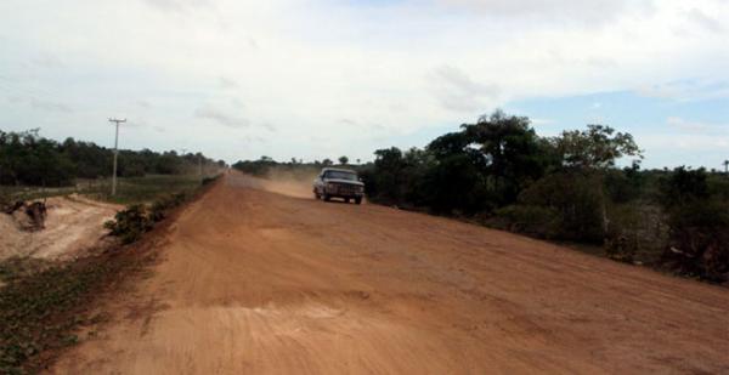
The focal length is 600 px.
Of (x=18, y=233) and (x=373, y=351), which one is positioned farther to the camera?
(x=18, y=233)

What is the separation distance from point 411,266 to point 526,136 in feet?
58.4

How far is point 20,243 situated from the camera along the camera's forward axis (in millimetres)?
22562

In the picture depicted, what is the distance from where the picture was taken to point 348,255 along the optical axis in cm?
1330

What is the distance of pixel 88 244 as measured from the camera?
888 inches

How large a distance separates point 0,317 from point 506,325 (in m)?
7.84

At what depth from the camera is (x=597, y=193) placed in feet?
60.3

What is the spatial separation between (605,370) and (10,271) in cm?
1604

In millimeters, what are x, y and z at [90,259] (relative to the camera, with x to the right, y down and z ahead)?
(-8290, 2169, 18219)

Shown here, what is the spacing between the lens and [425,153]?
137 ft

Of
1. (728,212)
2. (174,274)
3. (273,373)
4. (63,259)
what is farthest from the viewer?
(63,259)

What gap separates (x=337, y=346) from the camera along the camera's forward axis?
6840mm

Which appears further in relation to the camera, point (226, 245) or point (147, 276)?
point (226, 245)

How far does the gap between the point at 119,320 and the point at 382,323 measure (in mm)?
3614

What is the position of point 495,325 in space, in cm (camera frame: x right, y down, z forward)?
(169, 180, 781)

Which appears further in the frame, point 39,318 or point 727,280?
point 727,280

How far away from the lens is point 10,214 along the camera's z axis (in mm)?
25969

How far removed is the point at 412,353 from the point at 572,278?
5.88 m

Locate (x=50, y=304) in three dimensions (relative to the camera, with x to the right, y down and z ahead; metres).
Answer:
(-5.21, 1.93, 9.98)

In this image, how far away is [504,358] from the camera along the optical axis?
654cm

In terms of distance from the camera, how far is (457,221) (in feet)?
81.6

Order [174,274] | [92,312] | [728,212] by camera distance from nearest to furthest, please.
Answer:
[92,312], [174,274], [728,212]

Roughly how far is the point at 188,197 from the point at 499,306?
37.0m
